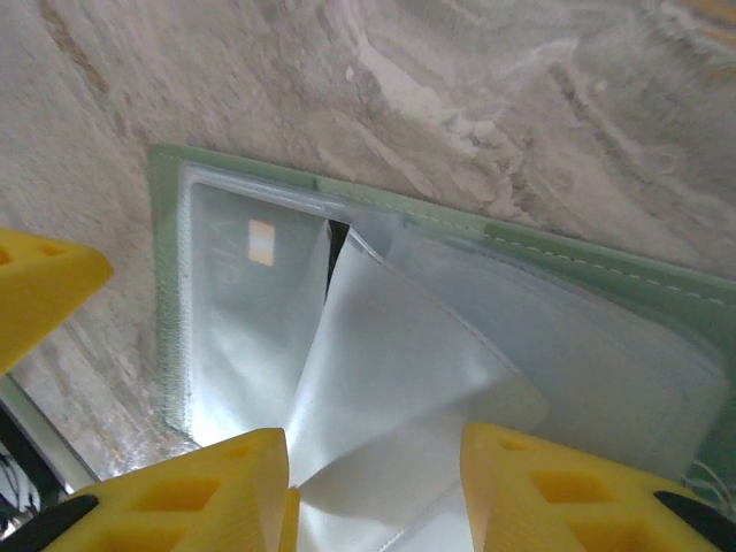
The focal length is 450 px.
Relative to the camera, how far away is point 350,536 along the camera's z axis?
0.119 meters

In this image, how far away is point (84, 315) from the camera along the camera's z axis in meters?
0.198

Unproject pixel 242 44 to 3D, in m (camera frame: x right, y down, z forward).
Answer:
(-0.034, -0.062, 0.118)

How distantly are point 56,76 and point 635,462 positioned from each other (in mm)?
217

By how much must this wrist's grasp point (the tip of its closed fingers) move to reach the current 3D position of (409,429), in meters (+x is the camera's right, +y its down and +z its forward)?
(0.008, 0.000, 0.010)

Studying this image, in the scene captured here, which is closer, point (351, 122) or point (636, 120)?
point (636, 120)

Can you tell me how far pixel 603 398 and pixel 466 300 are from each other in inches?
1.22

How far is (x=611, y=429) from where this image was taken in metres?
0.083

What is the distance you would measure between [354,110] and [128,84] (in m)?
0.090

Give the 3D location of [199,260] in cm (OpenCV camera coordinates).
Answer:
(-5.5, -0.5, 14.6)

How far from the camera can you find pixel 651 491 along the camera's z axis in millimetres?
63

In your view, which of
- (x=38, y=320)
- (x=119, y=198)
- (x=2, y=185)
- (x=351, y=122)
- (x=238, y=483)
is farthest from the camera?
(x=2, y=185)

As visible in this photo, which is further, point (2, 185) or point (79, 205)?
point (2, 185)

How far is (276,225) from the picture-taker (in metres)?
0.118

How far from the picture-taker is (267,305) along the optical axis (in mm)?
125

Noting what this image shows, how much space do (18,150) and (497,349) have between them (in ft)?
0.721

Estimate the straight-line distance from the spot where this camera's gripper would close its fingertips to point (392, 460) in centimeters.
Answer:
1.8

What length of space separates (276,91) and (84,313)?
0.477 ft

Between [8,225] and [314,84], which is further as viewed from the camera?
[8,225]

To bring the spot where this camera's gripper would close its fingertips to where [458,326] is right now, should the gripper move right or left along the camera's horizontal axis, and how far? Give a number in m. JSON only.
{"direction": "right", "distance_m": 0.017}

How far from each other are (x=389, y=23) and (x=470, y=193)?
41 mm

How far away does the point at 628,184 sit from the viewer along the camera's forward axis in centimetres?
8.0

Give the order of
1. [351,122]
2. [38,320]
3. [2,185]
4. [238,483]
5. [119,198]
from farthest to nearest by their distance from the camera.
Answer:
[2,185]
[119,198]
[38,320]
[351,122]
[238,483]

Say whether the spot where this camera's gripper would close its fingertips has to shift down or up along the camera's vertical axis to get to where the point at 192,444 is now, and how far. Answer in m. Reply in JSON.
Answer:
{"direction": "down", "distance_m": 0.030}

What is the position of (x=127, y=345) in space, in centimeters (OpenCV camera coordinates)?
(-10.0, 2.8, 18.4)

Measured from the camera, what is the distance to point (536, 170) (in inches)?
3.43

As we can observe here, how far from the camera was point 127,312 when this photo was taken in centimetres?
17.8
